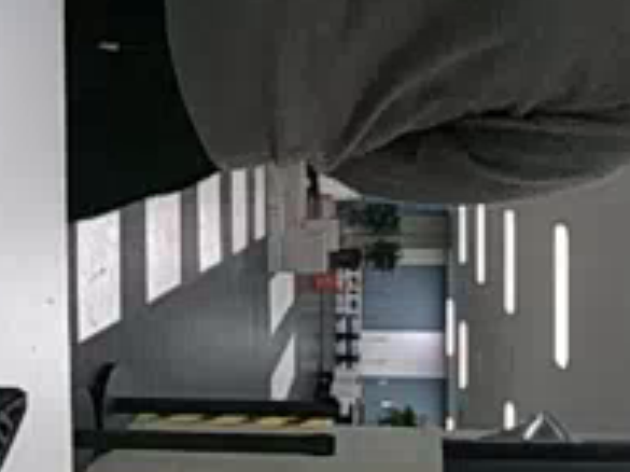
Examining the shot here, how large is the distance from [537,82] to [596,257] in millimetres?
5122

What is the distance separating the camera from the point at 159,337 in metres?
3.362

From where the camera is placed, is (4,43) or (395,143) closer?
(4,43)

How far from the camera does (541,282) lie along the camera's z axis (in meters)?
7.158

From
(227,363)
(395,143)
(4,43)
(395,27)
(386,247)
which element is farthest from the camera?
(386,247)

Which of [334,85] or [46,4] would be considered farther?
[334,85]

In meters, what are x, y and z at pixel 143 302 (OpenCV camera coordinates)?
(-0.761, 0.290, 3.118)

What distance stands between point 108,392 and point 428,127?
2212mm

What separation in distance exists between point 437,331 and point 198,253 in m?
9.780

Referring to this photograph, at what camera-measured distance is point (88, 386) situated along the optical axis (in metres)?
2.531

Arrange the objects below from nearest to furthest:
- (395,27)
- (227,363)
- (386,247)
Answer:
1. (395,27)
2. (227,363)
3. (386,247)

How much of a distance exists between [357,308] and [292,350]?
529.3 cm

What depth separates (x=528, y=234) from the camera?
765.0cm

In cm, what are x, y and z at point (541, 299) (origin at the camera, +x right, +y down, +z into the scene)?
(224.7, 61.5, 717.6)

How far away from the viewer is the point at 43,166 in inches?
22.91

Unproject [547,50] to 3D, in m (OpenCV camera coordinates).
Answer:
(0.227, -0.182, 0.682)

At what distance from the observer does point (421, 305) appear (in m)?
13.303

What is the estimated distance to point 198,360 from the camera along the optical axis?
4.125 metres

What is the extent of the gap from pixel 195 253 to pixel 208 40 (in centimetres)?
332.8

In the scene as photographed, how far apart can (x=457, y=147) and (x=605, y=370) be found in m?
5.021

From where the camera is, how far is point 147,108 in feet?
2.327

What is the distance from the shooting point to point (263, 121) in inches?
28.47

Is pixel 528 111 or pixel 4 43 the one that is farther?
pixel 528 111
